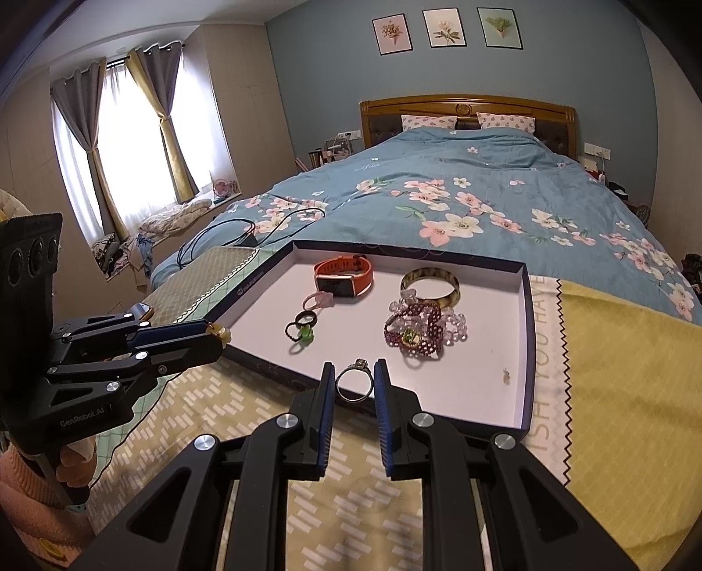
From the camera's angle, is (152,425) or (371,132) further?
(371,132)

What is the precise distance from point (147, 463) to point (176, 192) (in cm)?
262.8

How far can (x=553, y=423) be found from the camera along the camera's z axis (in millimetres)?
139

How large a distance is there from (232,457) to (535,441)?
18.0 cm

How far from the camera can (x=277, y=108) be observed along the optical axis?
2.238m

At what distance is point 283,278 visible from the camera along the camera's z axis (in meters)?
0.345

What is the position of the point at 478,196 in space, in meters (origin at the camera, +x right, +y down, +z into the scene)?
(0.379, -0.324, 0.703)

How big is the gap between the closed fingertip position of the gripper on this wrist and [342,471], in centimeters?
7.5

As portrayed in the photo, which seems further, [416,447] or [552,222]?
[552,222]

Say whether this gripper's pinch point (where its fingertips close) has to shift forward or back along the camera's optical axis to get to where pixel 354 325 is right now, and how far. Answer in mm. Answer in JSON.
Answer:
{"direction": "forward", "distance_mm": 126}

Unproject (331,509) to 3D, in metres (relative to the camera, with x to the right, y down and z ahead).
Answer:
(-0.013, 0.126, 0.130)

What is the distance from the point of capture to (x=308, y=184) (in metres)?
1.162

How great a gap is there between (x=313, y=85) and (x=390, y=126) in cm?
98.0

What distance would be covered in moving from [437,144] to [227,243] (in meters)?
1.456

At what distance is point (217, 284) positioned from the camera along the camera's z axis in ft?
1.219

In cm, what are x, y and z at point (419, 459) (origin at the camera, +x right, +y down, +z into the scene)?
(2.0, 4.5, 6.8)

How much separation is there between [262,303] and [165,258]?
2.010 m

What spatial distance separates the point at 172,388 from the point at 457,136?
196.7 centimetres

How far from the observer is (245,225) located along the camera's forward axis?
83.4 cm

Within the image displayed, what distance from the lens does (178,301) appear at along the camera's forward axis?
356 mm

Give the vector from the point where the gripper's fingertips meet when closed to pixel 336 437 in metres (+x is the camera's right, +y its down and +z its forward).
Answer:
(-0.012, 0.056, 0.042)

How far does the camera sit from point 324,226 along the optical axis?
588 mm

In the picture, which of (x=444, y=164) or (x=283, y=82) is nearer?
(x=444, y=164)

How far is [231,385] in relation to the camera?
8.69 inches

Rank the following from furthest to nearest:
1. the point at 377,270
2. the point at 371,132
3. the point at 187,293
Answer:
the point at 371,132 → the point at 187,293 → the point at 377,270

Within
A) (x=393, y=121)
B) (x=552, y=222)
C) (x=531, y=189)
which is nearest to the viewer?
(x=552, y=222)

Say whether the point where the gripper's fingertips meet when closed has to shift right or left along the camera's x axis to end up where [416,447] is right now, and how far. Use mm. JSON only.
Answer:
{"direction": "right", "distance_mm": 18}
